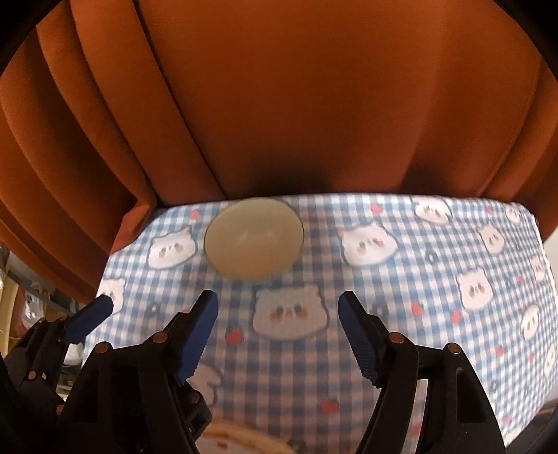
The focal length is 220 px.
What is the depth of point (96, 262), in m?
0.43
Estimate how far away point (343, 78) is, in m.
0.20
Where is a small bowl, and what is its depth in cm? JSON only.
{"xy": [254, 238], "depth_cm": 30.5}
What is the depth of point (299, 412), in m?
0.20
